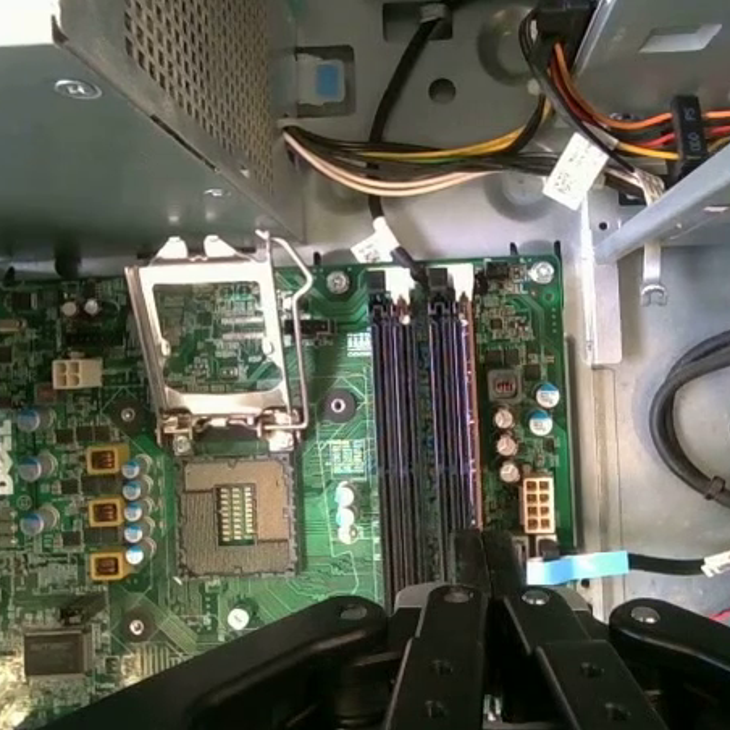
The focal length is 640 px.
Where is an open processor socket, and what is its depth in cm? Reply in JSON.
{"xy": [234, 516], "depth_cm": 22.3}
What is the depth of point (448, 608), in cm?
11.1
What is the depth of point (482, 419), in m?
0.22
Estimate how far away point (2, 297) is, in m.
0.23
